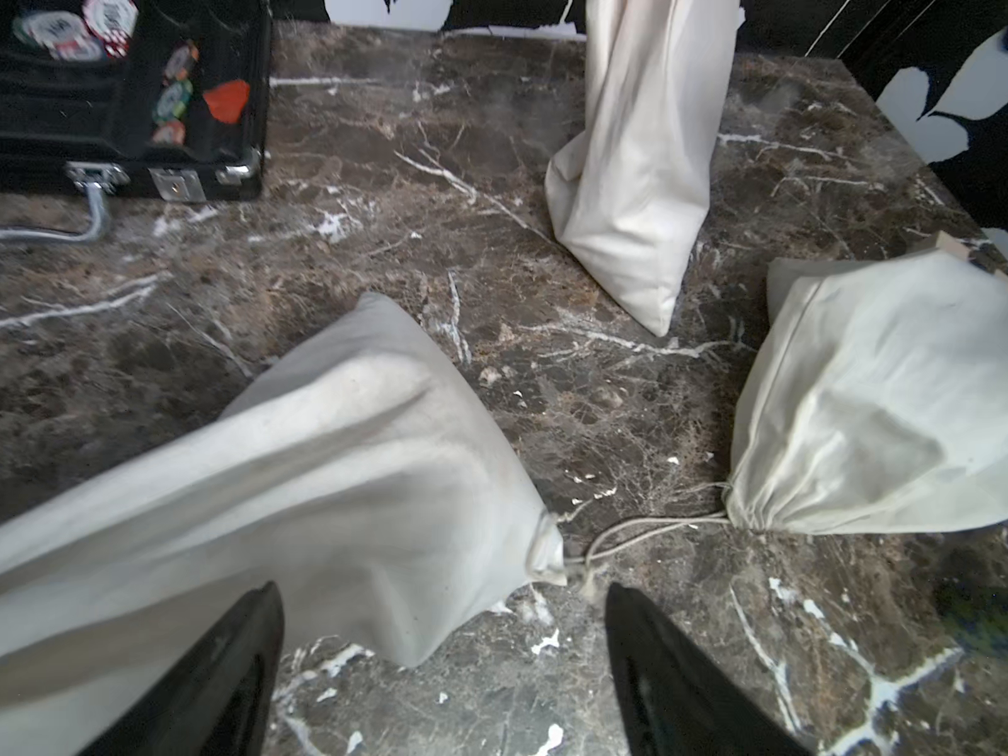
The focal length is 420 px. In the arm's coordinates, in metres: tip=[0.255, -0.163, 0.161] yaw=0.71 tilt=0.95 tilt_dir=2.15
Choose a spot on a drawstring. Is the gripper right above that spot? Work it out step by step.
Drawstring: at (651, 523)
Where the gripper would land: (409, 603)
Offset right in the picture ≈ 0.165 m
Offset up in the picture ≈ 0.042 m
Picture right, in the arm's axes = (cos(yaw), sin(yaw)) = (cos(0.71), sin(0.71)) = (0.758, 0.652)
Picture up, in the arm's axes = (-sin(yaw), cos(yaw)) = (-0.652, 0.758)
Move = offset right * picture right + offset up * picture up = 0.165 * (0.758, 0.652) + 0.042 * (-0.652, 0.758) = (0.098, 0.139) m
New position = tip + move = (0.255, -0.163) + (0.098, 0.139) = (0.353, -0.024) m
Distance to move = sqrt(0.098^2 + 0.139^2) = 0.170 m
Lined up (within 0.02 m)? 0.170 >= 0.02, so no
